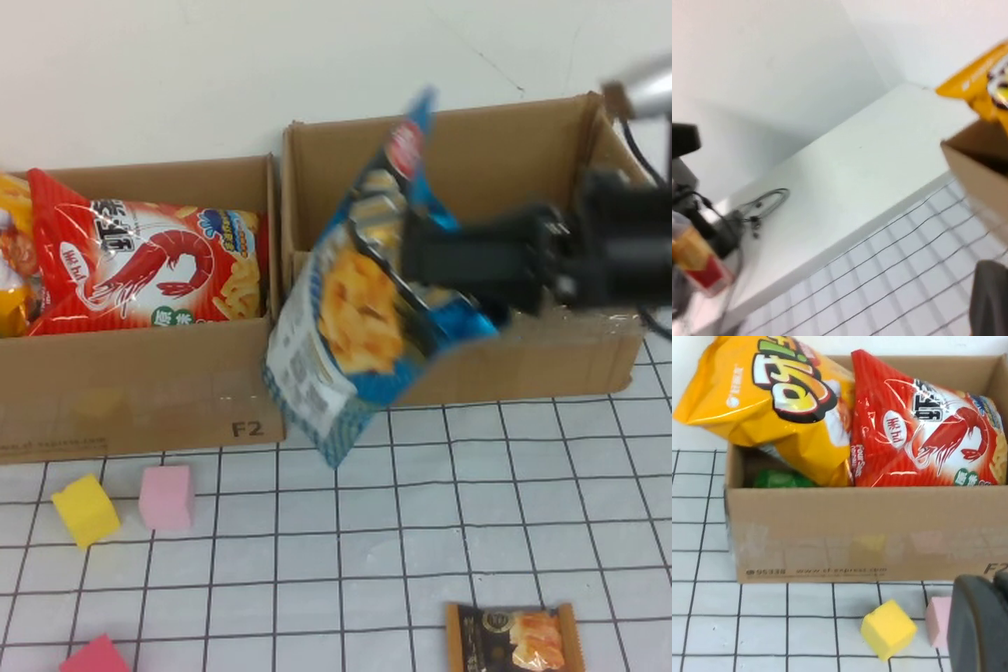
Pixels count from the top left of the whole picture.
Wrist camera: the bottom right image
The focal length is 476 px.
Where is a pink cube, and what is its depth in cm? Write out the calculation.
Pixel: (937, 620)
Edges: (935, 647), (939, 597)
Apparent size = sqrt((939 - 935)**2 + (647 - 597)**2) = 50 px
Actual size ~ 4.8 cm
Distance from the camera = focal length * actual size / apparent size = 476 * 4.8 / 50 = 45.7 cm
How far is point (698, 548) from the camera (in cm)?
53.5
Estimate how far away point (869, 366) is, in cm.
48.1
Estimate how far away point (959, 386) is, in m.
0.569
